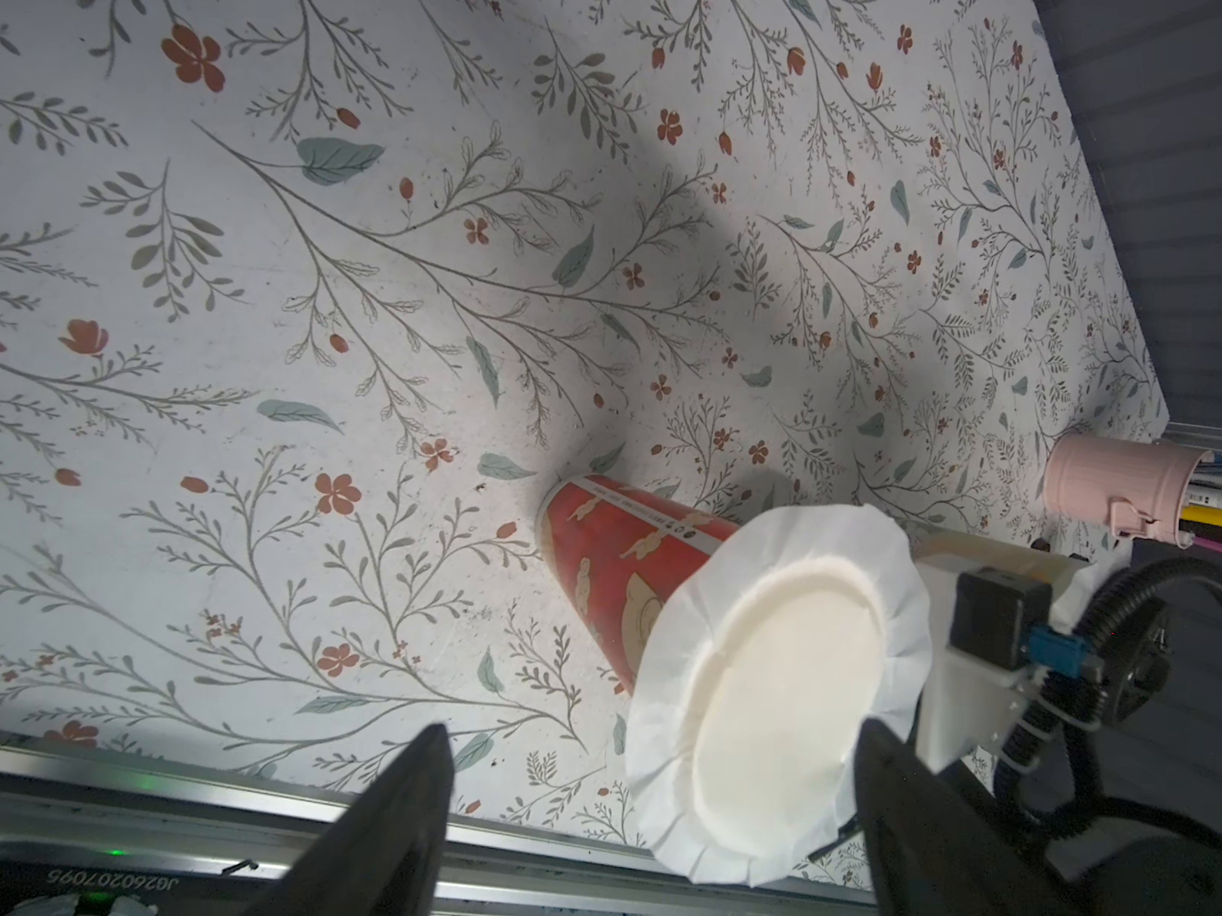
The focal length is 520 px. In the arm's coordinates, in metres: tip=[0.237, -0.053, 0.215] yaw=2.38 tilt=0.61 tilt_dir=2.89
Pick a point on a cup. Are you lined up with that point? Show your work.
Cup: at (615, 567)
Going straight down, the gripper lands at: (444, 494)
Gap right in the image ~ 0.043 m
Gap up in the image ~ -0.009 m
Image right, in the arm's axes = (cos(yaw), sin(yaw)) = (cos(2.38), sin(2.38)) = (-0.724, 0.690)
Image up, in the arm's axes = (-sin(yaw), cos(yaw)) = (-0.690, -0.724)
Move = gap right * image right + gap up * image up = 0.043 * (-0.724, 0.690) + (-0.009) * (-0.690, -0.724) = (-0.025, 0.036) m
New position = tip + move = (0.237, -0.053) + (-0.025, 0.036) = (0.212, -0.017) m
Distance to move = sqrt((-0.025)**2 + 0.036**2) = 0.044 m
Lined up (within 0.02 m)? 0.044 >= 0.02, so no
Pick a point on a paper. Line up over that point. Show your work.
Paper: at (778, 697)
Going straight down, the gripper lands at: (444, 494)
Gap right in the image ~ 0.058 m
Gap up in the image ~ -0.025 m
Image right, in the arm's axes = (cos(yaw), sin(yaw)) = (cos(2.38), sin(2.38)) = (-0.724, 0.690)
Image up, in the arm's axes = (-sin(yaw), cos(yaw)) = (-0.690, -0.724)
Move = gap right * image right + gap up * image up = 0.058 * (-0.724, 0.690) + (-0.025) * (-0.690, -0.724) = (-0.025, 0.058) m
New position = tip + move = (0.237, -0.053) + (-0.025, 0.058) = (0.212, 0.005) m
Distance to move = sqrt((-0.025)**2 + 0.058**2) = 0.063 m
Already lined up (within 0.02 m)? 0.063 >= 0.02, so no
